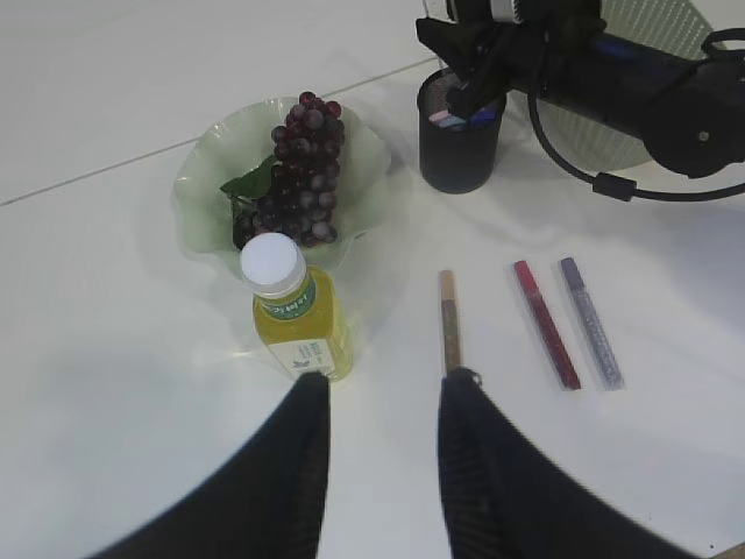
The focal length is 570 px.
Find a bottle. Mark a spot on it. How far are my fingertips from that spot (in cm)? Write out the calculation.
Where the fingertips would meet: at (384, 411), depth ≈ 12.0 cm
Bottle: at (298, 319), depth ≈ 40.6 cm
Ahead = object depth - fingertip depth = 40.6 - 12.0 = 28.6 cm
Right of the fingertips ≈ -5.5 cm
Down from the fingertips ≈ 1.0 cm
Distance = √(ahead² + right² + down²) = √(28.6² + (-5.5)² + 1.0²) = 29.1 cm
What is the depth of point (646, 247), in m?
0.57
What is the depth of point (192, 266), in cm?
59.9
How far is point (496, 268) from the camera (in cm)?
57.0
